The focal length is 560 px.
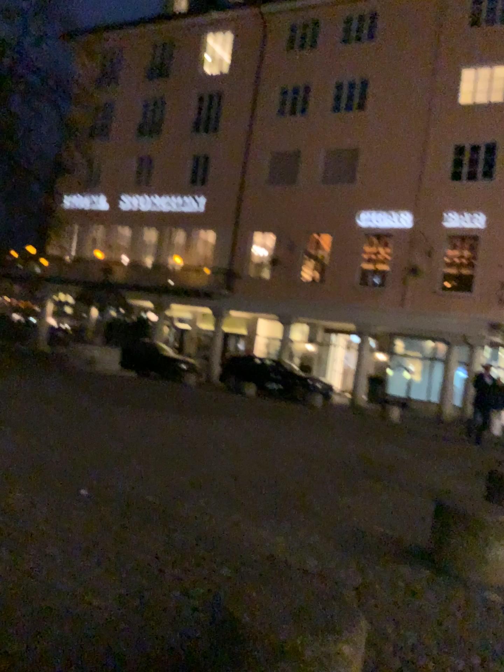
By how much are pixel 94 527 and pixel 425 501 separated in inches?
119

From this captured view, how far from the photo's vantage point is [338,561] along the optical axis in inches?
125

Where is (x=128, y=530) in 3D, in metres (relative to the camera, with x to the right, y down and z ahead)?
(-0.69, 1.13, 3.14)

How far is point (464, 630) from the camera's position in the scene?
258 cm

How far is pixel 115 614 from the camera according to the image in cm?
225

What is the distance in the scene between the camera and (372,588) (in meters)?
2.91

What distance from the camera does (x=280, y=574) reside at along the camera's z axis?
1.93m

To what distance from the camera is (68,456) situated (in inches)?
177

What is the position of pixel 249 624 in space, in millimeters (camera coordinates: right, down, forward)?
(-5, 851, 1616)

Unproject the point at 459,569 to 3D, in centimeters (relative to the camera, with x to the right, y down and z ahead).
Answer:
(123, 142, 332)

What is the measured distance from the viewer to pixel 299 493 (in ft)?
14.9

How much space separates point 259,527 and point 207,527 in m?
0.35

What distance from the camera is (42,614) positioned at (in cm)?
218

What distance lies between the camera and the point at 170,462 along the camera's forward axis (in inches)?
193
